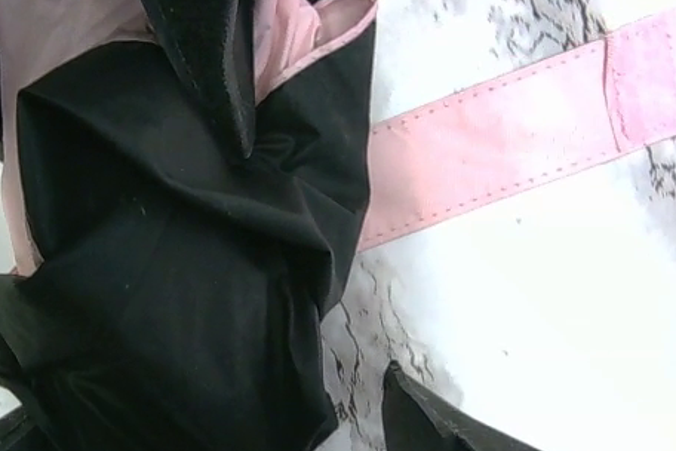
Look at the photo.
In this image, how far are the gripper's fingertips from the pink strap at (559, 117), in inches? Around 4.3 inches
